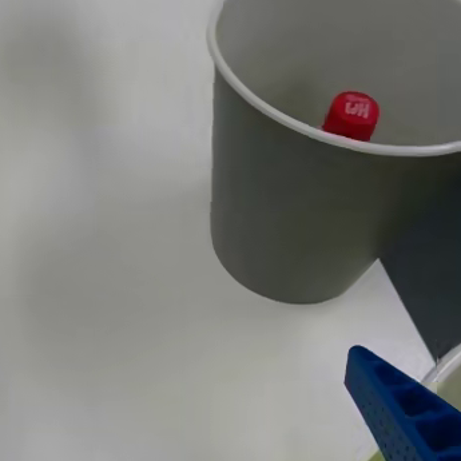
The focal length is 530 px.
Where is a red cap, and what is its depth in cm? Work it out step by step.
Position in the image: (346, 114)
Opposite edges: (330, 107), (375, 122)
Size in pixels = sqrt((375 - 330)**2 + (122 - 107)**2) = 47 px
Real size ~ 2.9 cm
Distance = focal length * real size / size in pixels = 530 * 2.9 / 47 = 32.7 cm
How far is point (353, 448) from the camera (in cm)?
40.9
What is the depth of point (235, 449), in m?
0.409
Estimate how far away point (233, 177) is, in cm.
39.3
